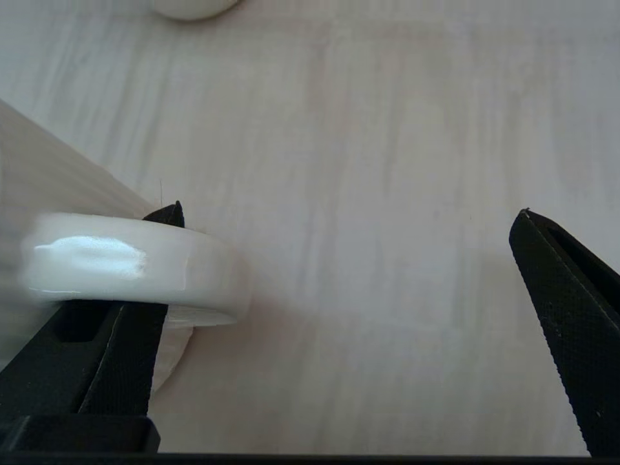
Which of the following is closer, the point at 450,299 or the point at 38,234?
the point at 38,234

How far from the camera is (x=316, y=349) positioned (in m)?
0.148

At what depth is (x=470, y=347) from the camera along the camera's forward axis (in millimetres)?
139

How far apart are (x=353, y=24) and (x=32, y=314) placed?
0.160m

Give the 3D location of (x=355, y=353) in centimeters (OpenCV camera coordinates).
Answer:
(1.6, 4.3, 14.5)

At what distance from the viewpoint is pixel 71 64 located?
193 millimetres

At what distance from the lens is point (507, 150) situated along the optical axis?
0.511 ft

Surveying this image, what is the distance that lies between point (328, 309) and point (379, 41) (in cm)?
11.5

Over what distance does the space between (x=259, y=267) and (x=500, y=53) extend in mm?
131

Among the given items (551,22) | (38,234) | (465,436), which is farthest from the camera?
(551,22)

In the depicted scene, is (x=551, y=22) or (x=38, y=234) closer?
(x=38, y=234)

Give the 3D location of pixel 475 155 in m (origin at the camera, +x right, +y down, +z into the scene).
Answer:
(0.064, -0.029, 0.157)

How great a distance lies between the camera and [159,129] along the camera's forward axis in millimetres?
176

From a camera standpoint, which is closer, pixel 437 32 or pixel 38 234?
pixel 38 234

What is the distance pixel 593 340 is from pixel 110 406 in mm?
89

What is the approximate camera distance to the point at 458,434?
133mm

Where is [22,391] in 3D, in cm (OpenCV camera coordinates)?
(-4.3, 2.4, 6.3)

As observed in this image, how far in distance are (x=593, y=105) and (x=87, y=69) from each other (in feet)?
0.704

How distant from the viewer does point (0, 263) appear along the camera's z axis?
0.068m

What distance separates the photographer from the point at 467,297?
0.144m

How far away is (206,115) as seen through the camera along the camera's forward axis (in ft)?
0.575

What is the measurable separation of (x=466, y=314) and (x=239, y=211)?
9.3cm

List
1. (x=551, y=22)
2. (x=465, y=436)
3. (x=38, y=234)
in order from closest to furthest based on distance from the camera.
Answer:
(x=38, y=234), (x=465, y=436), (x=551, y=22)
